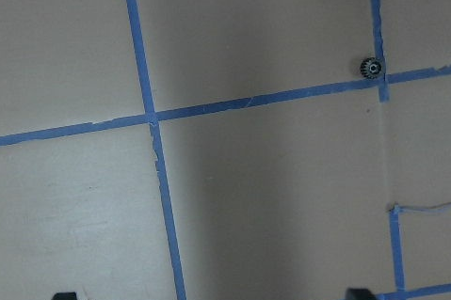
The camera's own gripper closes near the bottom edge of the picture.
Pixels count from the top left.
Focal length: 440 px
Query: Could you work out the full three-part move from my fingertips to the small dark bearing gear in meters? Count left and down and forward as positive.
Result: -0.19, -0.10, 0.30
